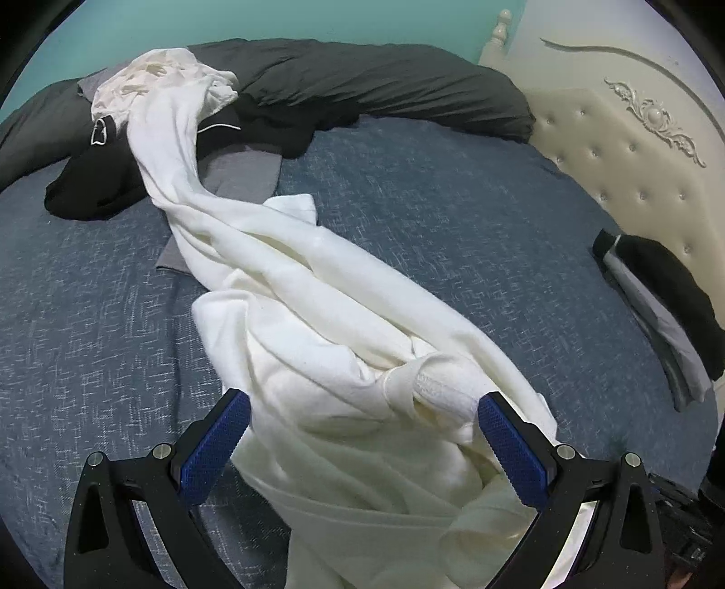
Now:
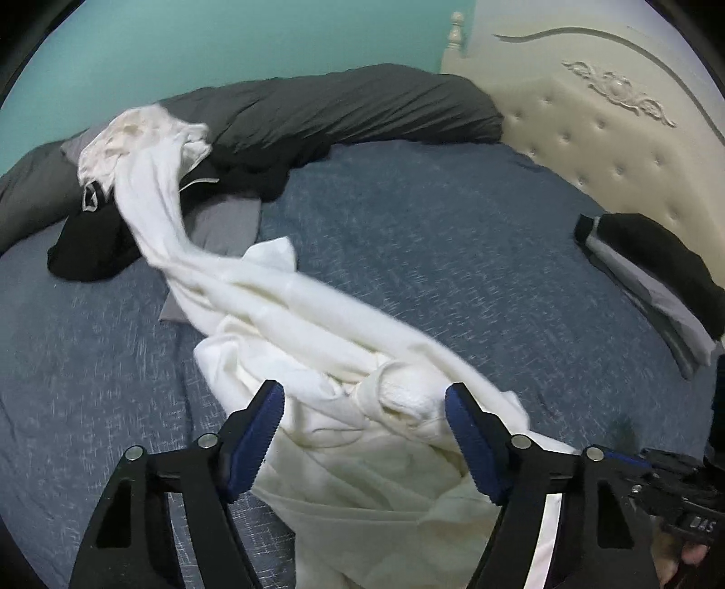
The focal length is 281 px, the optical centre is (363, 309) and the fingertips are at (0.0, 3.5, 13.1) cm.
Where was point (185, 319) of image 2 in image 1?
[185, 268]
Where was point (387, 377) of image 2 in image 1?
[427, 370]
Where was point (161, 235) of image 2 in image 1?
[172, 175]
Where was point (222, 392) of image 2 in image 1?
[220, 357]
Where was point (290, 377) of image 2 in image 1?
[311, 350]
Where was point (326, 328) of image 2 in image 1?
[354, 299]
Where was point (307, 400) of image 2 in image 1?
[331, 383]
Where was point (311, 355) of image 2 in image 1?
[334, 328]
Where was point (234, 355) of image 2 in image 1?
[240, 316]
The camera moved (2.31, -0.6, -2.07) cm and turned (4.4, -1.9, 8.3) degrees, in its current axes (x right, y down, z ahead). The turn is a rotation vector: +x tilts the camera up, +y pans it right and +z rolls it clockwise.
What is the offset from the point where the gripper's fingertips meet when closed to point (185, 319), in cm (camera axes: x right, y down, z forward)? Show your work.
Match in image 1: (185, 268)
Lens distortion: too large to triangulate
Depth ≈ 20.9 cm
Right of the camera ≈ -15.6 cm
Down from the camera ≈ 0.9 cm
From the fingertips = (right, down, depth) - fingertips = (-15.6, 0.9, 20.9) - (0.0, 3.5, 13.1) = (-15.6, -2.6, 7.8) cm
Between the fingers? no
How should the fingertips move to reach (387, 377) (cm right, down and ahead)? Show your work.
Match in image 1: (427, 370)
Lens distortion: small
Corrected for the turn = (427, 370) rotated by (-4.4, 1.9, -8.3) degrees = (448, 383)
Disparity in x = 448 - 387 = 61 px
Pixels from centre = 448 - 363 = 85 px
Depth = (focal length * move right - pixels from centre * move ahead) / disparity = (281 * 2.31 - 85 * (-2.07)) / 61 = (649.11 - (-175.95)) / 61 = 825.06 / 61 = 13.5 cm
Right of the camera = (x - centre x) * depth / focal length = (387 - 363) * 13.5 / 281 = 1.2 cm
Down from the camera = (y - centre y) * depth / focal length = (377 - 309) * 13.5 / 281 = 3.3 cm
From the fingertips = (right, down, depth) - fingertips = (1.2, 3.3, 13.5) - (0.0, 3.5, 13.1) = (1.2, -0.2, 0.4) cm
Between the fingers? yes
